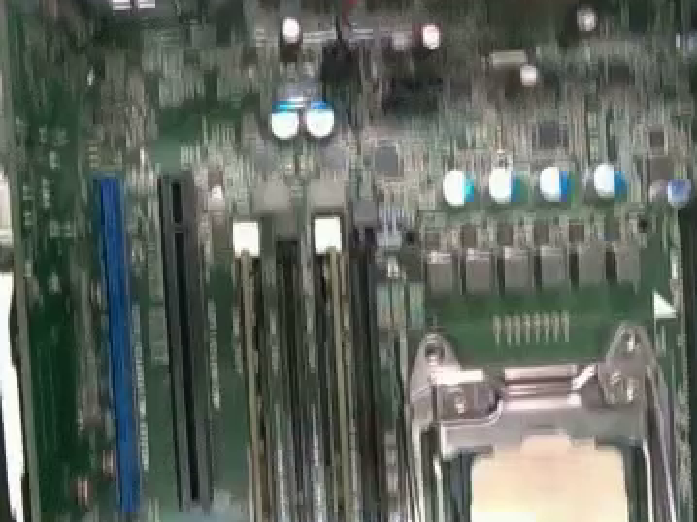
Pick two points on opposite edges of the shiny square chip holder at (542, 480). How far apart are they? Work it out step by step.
True span ~ 7.5 cm
Edges: (411, 498), (675, 485)
Span in the image = sqrt((675 - 411)**2 + (498 - 485)**2) = 264 px
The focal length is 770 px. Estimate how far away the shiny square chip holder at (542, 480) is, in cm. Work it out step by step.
Distance = focal length * true span / span in the image = 770 * 7.5 / 264 = 21.9 cm
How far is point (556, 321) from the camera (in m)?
0.22
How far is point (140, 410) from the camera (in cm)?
21.3
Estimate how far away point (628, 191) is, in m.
0.22
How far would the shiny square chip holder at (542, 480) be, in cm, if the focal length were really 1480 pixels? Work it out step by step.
Distance = focal length * true span / span in the image = 1480 * 7.5 / 264 = 42.0 cm
